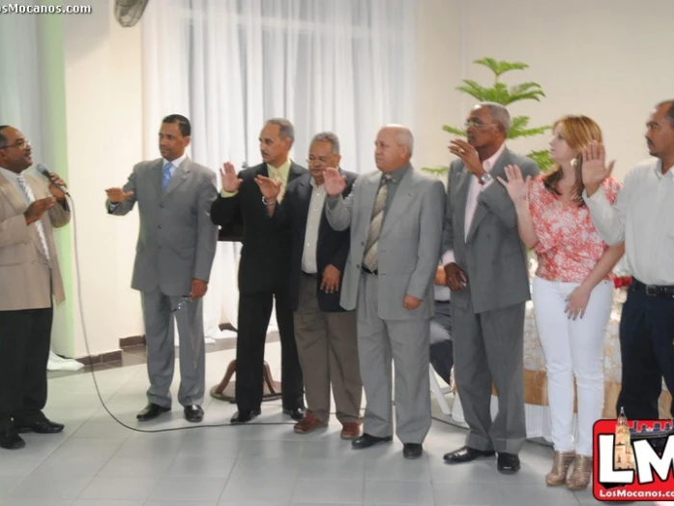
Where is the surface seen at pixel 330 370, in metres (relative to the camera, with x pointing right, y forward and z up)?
(-0.04, 4.54, -0.61)

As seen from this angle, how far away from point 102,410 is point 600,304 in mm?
2900

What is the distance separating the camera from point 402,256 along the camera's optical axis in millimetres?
3996

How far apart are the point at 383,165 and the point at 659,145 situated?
125 centimetres

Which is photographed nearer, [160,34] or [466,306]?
[466,306]

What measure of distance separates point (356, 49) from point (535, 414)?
14.7 feet

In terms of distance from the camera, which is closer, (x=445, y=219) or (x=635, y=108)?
(x=445, y=219)

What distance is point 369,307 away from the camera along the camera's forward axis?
414 cm

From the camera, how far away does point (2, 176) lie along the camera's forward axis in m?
4.32

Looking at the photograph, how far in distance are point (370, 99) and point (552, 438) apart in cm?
474

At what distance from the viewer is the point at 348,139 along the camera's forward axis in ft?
25.7

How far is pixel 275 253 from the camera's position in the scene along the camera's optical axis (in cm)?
456

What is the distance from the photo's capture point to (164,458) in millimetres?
4143

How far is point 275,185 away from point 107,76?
2.43m

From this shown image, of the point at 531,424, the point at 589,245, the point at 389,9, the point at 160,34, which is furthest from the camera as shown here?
the point at 389,9

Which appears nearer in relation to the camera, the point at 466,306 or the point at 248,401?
the point at 466,306

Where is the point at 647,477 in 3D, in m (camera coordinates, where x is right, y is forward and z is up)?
(1.21, 3.42, -0.87)

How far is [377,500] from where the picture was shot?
3593 millimetres

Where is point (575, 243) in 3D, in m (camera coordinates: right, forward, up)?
(0.97, 3.58, 0.04)

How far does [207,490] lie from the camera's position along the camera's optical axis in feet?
12.2

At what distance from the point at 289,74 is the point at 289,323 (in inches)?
130

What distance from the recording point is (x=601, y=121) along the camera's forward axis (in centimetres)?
747

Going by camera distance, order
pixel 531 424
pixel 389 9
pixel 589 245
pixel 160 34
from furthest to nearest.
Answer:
pixel 389 9
pixel 160 34
pixel 531 424
pixel 589 245
